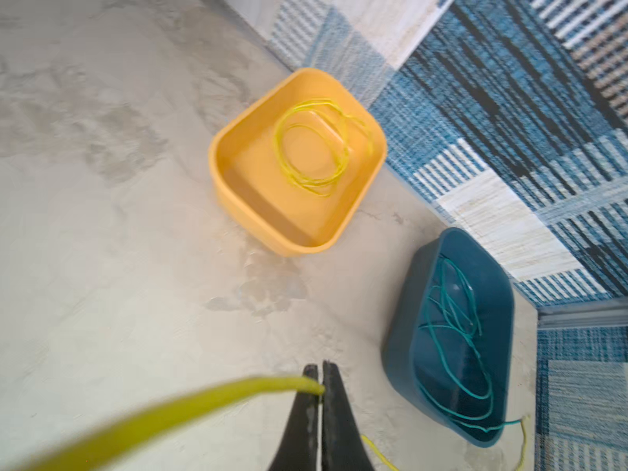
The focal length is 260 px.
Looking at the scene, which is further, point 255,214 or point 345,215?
point 345,215

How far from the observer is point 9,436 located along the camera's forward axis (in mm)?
200

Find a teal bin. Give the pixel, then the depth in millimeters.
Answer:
(398, 334), 333 millimeters

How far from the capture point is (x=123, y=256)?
264 millimetres

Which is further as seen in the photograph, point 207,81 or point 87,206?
point 207,81

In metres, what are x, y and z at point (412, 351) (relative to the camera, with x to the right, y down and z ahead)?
(0.110, 0.121, 0.295)

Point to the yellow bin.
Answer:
[258, 212]

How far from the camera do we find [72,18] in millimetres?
314

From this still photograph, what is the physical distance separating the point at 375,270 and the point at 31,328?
0.36 meters

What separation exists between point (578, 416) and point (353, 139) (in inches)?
23.00

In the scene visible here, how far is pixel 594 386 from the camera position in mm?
452

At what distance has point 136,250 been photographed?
0.27m

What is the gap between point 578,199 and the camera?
0.40 m

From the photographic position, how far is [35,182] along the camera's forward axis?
25.2 cm

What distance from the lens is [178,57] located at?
358mm

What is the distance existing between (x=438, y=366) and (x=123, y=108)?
51.2cm

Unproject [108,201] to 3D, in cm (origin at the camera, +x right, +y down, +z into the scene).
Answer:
(-20.7, -3.3, 27.3)

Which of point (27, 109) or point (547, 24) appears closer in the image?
point (27, 109)

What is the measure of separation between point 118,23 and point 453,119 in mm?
475
